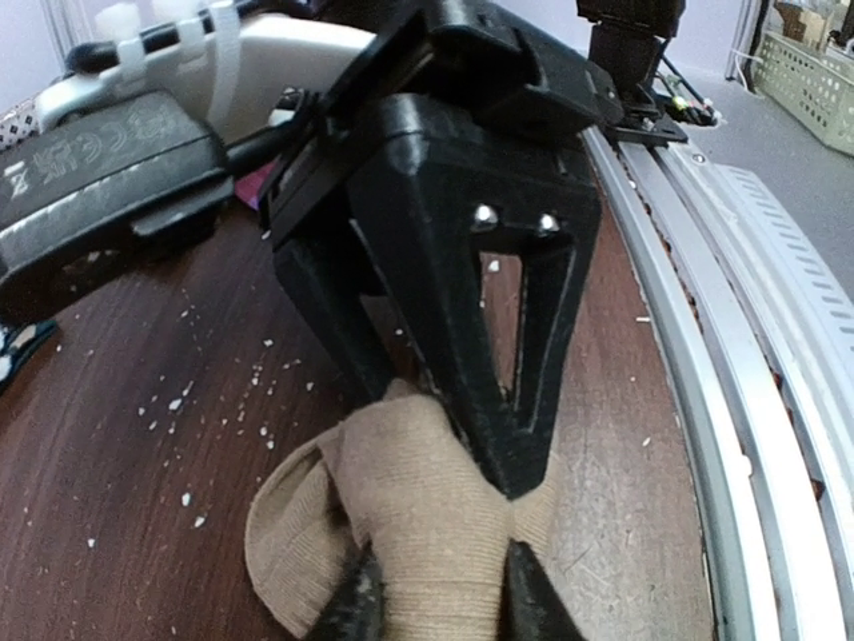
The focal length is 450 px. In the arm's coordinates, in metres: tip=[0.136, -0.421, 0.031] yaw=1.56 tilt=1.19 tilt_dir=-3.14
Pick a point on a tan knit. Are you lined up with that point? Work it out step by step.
Tan knit: at (427, 508)
Where the gripper would land if lowered straight down: (442, 562)
Gap right in the picture ≈ -0.002 m
Gap up in the picture ≈ 0.006 m
Picture right, in the arm's axes = (cos(yaw), sin(yaw)) = (cos(1.56), sin(1.56)) = (0.011, 1.000)
Picture up, in the arm's axes = (-sin(yaw), cos(yaw)) = (-1.000, 0.011)
Move = gap right × picture right + gap up × picture up = -0.002 × (0.011, 1.000) + 0.006 × (-1.000, 0.011) = (-0.006, -0.002) m
Target = tip + move = (0.136, -0.421) + (-0.006, -0.002) = (0.130, -0.423) m
Length of the move = √((-0.006)² + (-0.002)²) = 0.006 m
Lined up (within 0.02 m)? 0.006 < 0.02, so yes
